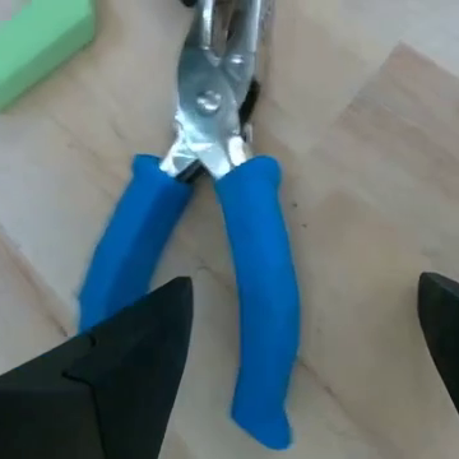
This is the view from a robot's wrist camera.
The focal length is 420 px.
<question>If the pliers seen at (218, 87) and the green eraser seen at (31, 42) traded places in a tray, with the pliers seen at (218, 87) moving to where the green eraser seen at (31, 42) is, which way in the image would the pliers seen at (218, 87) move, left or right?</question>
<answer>Left.</answer>
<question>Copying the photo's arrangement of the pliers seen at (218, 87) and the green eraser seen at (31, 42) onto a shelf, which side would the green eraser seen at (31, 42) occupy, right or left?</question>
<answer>Left.</answer>
